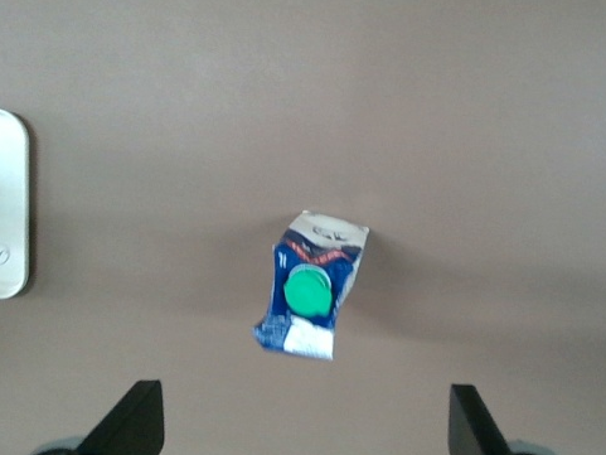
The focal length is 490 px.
The distance from the camera to pixel [315, 150] exceeds that to the milk at [310, 287] by 7 inches.
The real-world distance between pixel [29, 208] and the milk at [310, 287] is approximately 16 inches.
From the lens, pixel [103, 319] is about 24 inches away.
Ranking pixel [592, 315] and pixel [29, 208] by depth, the farther comes out as pixel [29, 208].
Along the camera's viewing axis, pixel [100, 323] is 24 inches out.
The range from the camera to pixel [353, 436] is 22 inches.
The picture puts pixel [214, 95] at a depth of 21 inches.
